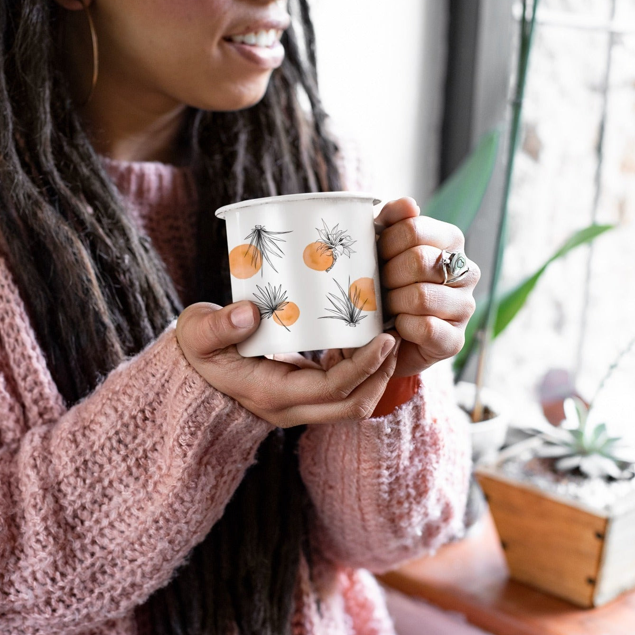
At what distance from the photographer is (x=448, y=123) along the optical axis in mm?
1413

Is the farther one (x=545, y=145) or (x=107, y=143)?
(x=545, y=145)

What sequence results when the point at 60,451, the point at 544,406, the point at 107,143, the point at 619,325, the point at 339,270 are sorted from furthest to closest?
the point at 619,325, the point at 544,406, the point at 107,143, the point at 60,451, the point at 339,270

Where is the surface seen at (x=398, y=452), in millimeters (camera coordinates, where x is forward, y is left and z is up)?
(638, -72, -119)

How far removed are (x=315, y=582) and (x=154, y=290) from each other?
0.37 m

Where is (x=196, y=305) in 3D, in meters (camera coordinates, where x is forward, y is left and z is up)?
(0.52, 0.09, 0.01)

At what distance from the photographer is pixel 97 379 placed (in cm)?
70

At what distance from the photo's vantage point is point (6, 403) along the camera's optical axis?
0.66 metres

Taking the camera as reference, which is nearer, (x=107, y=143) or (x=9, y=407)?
(x=9, y=407)

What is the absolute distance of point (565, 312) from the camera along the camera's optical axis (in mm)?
1382

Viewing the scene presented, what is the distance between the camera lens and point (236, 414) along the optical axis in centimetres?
55

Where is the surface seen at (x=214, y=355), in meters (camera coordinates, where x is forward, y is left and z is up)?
(0.51, 0.07, -0.03)

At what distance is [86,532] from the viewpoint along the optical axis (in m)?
0.62

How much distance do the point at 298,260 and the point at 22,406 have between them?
0.36 m

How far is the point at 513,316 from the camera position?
1.12m

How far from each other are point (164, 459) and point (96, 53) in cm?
42

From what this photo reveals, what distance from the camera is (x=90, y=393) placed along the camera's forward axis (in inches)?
27.5

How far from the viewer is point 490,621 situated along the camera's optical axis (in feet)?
2.80

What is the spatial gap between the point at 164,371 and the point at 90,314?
0.53 ft

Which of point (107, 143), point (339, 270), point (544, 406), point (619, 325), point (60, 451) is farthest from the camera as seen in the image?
point (619, 325)

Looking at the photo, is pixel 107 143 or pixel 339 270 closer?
pixel 339 270

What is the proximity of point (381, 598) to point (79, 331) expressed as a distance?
1.63ft

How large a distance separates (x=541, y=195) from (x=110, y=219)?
2.97 feet
